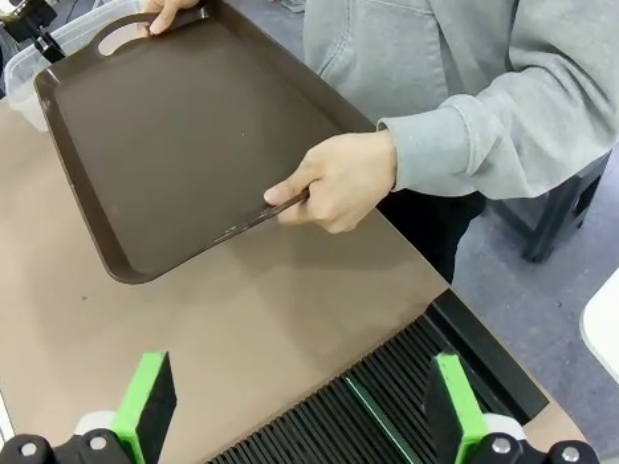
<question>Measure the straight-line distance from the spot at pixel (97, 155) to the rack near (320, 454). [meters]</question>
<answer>approx. 0.418 meters</answer>
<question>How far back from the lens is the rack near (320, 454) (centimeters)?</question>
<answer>approx. 47.5 centimeters</answer>
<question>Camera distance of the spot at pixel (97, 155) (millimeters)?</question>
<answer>approx. 507 millimeters</answer>
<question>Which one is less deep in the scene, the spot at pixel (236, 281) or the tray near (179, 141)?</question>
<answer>the tray near (179, 141)</answer>
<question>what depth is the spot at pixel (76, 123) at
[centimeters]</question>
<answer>approx. 53.2 centimeters</answer>
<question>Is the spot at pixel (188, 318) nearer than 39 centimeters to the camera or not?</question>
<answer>nope</answer>
